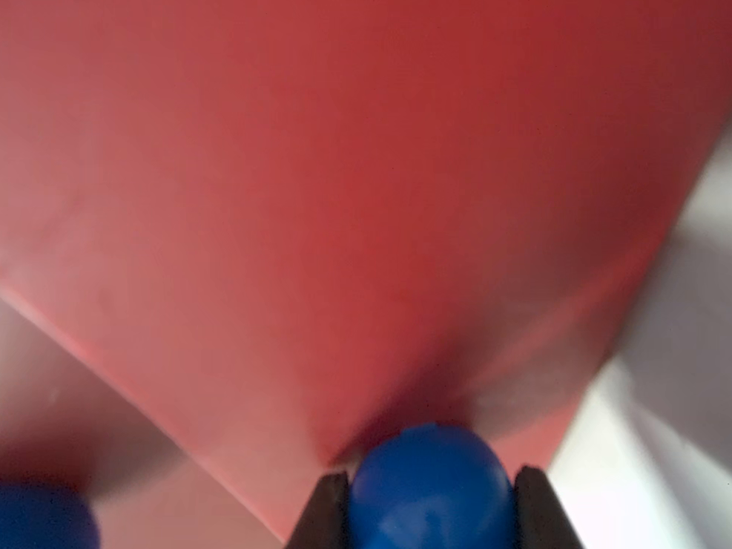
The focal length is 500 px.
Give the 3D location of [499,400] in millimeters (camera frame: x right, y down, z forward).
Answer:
(25, 21, 92)

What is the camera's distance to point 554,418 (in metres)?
0.11

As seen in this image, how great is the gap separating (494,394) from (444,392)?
11 mm

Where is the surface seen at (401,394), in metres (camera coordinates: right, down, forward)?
(0.006, 0.018, 0.084)

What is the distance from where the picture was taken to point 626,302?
7.5 centimetres

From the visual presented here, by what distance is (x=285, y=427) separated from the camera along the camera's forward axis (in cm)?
9.0

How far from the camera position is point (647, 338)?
0.08 m

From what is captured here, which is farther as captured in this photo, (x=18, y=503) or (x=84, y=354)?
(x=18, y=503)

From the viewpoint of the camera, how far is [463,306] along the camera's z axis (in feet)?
0.23

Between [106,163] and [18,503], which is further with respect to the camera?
[18,503]

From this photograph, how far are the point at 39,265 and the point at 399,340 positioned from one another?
44mm

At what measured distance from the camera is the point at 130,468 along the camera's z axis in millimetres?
108

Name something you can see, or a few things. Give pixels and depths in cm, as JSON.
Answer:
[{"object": "blue knob", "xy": [430, 531], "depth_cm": 7.6}]

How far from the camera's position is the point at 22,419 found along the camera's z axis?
0.09 metres

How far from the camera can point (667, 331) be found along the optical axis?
0.07 metres

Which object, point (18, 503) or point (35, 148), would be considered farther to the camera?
point (18, 503)

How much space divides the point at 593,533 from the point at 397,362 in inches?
3.20

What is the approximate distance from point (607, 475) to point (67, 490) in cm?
10.8
